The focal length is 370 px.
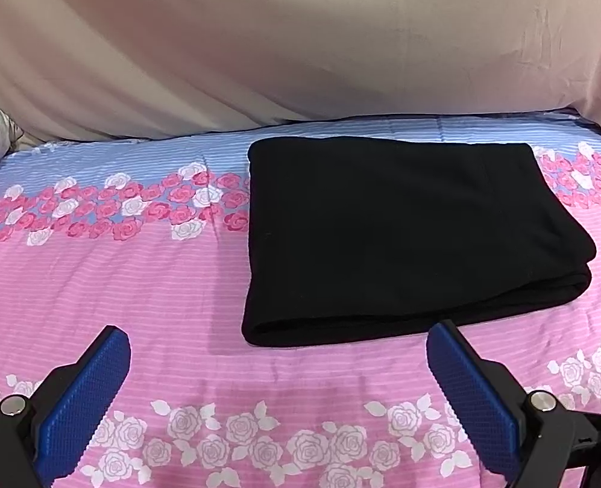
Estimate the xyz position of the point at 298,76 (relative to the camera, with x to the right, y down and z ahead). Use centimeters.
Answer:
(0.0, -19.0, 39.4)

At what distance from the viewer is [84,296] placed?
0.981 ft

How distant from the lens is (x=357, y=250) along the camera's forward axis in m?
0.274

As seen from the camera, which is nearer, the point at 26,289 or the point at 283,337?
the point at 283,337

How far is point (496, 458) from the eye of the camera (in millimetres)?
67

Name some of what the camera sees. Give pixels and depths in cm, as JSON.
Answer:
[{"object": "black pants", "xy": [404, 235], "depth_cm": 28.2}, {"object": "pink floral bed sheet", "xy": [169, 297], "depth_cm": 30.1}]

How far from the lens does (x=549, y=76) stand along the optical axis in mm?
378

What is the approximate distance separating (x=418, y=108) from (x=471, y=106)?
7.8 cm

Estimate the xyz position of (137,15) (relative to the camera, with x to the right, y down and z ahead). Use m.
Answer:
(-0.175, -0.247, 0.320)

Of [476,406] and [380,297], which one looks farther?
[380,297]

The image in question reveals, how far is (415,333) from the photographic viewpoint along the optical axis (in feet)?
0.864

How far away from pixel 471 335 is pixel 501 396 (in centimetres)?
20.6

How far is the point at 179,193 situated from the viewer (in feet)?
1.349

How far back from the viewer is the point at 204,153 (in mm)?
467

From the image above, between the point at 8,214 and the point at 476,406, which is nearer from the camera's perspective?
the point at 476,406

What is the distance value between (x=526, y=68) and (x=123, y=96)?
0.527m

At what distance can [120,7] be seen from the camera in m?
0.311

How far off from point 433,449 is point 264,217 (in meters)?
0.218
